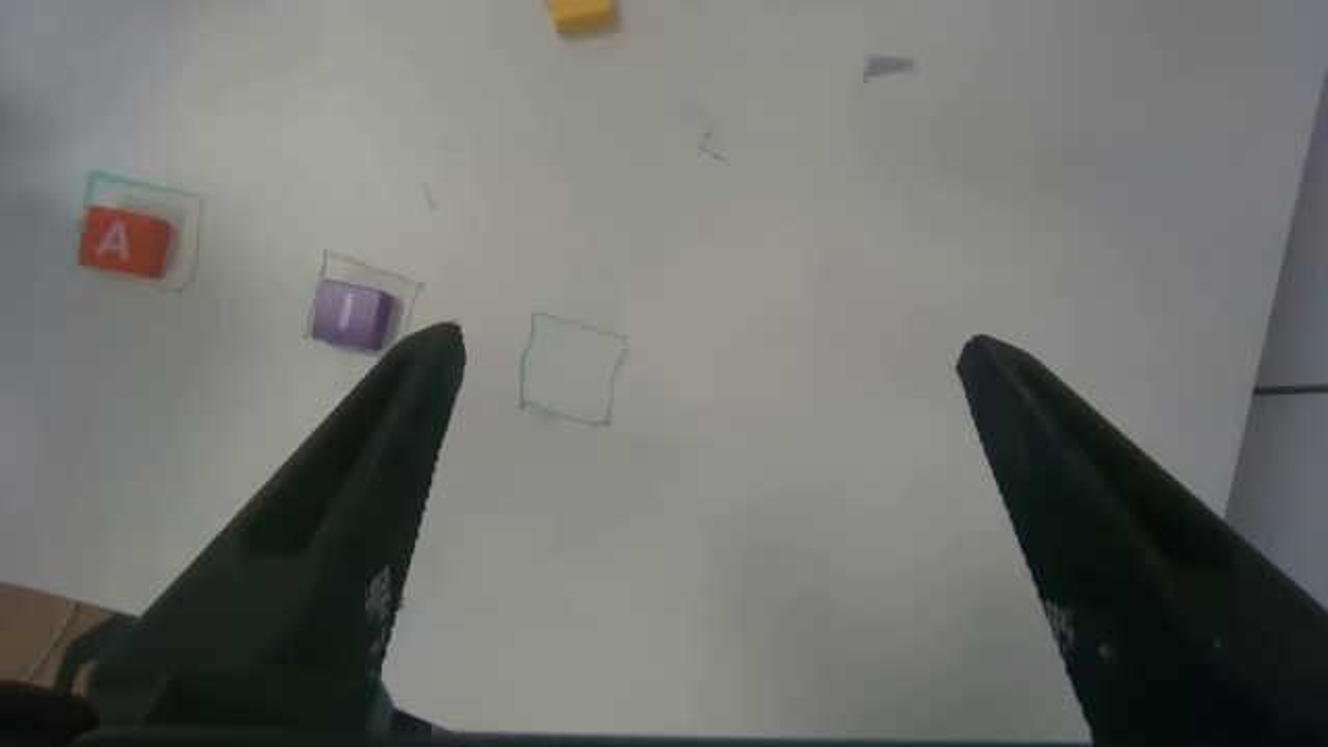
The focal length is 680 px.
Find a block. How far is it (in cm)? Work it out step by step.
Location: (127, 237)
Edges: (120, 272), (132, 211)
Span in the image = sqrt((132 - 120)^2 + (272 - 211)^2) = 62 px
Physical span ≈ 3.0 cm
Depth = focal length * physical span / span in the image = 680 * 3.0 / 62 = 32.9 cm
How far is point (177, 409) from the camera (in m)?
0.335
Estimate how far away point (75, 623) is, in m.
0.835
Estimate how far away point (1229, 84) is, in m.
0.368
